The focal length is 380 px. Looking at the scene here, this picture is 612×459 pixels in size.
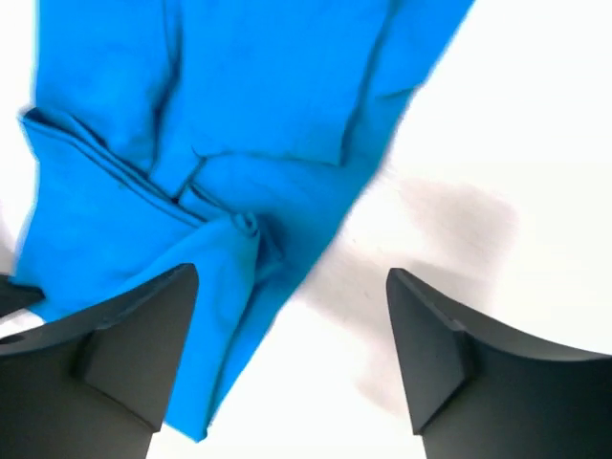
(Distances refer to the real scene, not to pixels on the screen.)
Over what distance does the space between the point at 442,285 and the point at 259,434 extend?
0.182 metres

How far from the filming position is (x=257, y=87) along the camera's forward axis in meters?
0.182

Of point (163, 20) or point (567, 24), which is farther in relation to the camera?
point (163, 20)

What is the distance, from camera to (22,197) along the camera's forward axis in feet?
0.952

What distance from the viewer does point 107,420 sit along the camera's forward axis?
0.277 feet

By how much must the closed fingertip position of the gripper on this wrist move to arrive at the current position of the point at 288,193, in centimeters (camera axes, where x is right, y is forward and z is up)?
(-0.3, 4.7, 3.8)

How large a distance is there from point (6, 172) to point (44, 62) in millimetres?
117

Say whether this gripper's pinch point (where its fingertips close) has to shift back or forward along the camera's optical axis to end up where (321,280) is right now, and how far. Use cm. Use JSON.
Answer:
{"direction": "forward", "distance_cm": 5.9}

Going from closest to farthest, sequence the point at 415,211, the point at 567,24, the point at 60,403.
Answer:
the point at 60,403 → the point at 567,24 → the point at 415,211

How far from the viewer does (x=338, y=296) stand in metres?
0.208

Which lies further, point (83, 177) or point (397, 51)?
point (83, 177)

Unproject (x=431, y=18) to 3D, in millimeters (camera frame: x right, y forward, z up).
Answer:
(50, 147, 86)

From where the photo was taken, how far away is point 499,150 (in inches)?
6.08

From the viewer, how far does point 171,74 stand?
0.644 feet

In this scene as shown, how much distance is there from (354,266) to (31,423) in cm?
15.4

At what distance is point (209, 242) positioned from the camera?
0.207 meters

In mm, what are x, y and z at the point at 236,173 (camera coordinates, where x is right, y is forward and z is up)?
(-38, 205, 34)

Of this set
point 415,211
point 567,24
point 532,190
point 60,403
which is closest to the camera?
point 60,403

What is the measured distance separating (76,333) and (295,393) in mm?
189

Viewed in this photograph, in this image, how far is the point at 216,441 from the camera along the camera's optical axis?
11.64 inches

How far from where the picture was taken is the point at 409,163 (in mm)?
170

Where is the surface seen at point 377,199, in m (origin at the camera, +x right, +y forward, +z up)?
(0.034, 0.181, 0.017)

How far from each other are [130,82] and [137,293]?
0.138 m

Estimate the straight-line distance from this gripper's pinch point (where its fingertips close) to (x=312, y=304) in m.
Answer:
0.071

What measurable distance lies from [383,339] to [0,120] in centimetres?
30.8

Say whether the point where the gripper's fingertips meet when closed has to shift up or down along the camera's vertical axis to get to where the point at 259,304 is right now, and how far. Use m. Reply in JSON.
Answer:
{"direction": "down", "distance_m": 0.025}

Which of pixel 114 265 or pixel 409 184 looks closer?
pixel 409 184
